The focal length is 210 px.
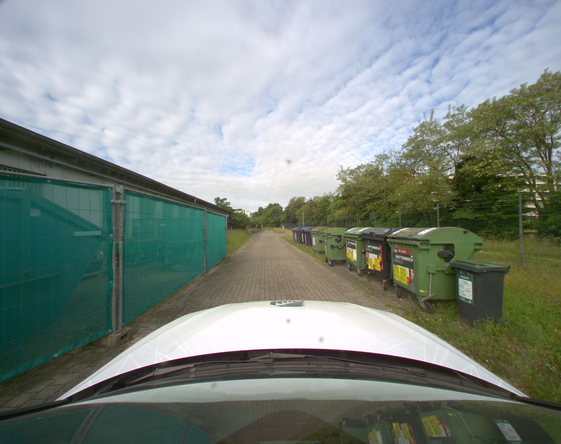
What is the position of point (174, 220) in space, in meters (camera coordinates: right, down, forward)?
(-2.22, -0.01, 4.26)

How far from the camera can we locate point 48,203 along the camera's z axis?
2.11 meters

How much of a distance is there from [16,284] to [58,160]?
7356mm

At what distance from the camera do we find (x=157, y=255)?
368 cm

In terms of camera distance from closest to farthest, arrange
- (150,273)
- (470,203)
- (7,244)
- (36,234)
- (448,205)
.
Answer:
1. (7,244)
2. (36,234)
3. (150,273)
4. (470,203)
5. (448,205)

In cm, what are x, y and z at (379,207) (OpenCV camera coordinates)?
(1792, -248, 3944)

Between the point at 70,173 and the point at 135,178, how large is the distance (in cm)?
297

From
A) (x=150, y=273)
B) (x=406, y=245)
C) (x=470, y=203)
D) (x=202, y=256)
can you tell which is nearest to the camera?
(x=150, y=273)

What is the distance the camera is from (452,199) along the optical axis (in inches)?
822

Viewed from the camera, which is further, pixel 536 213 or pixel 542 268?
pixel 536 213

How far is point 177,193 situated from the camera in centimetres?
1507

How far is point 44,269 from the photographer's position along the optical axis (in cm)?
209

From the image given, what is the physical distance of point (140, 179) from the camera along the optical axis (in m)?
10.5

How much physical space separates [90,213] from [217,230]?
5.44 m

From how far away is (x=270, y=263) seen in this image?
26.6ft

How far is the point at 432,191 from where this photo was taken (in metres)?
23.9

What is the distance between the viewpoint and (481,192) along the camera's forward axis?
69.7ft

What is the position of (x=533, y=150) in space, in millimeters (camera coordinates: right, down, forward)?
(18900, -5231, 15954)

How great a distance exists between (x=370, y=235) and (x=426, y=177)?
1923 cm

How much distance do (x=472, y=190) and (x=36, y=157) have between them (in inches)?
1167

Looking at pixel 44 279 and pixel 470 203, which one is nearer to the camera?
pixel 44 279

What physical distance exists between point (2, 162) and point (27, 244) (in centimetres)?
604

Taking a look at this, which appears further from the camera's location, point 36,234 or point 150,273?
point 150,273
